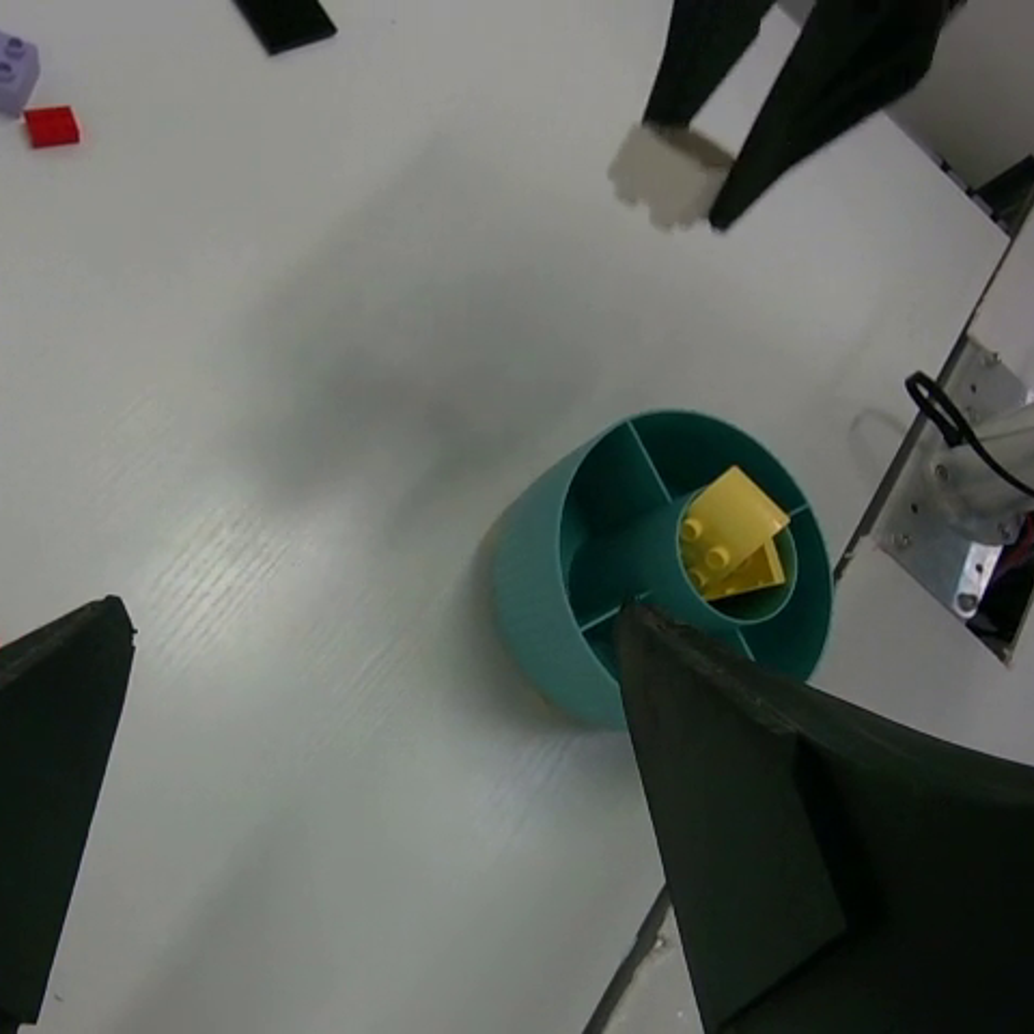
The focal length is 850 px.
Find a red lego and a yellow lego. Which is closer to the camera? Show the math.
Red lego: at (50, 128), depth ≈ 42.9 cm
Yellow lego: at (731, 522), depth ≈ 34.5 cm
Depths: 34.5 < 42.9
Answer: yellow lego
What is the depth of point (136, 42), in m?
0.463
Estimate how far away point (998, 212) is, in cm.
69.5
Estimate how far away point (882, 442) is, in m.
0.564
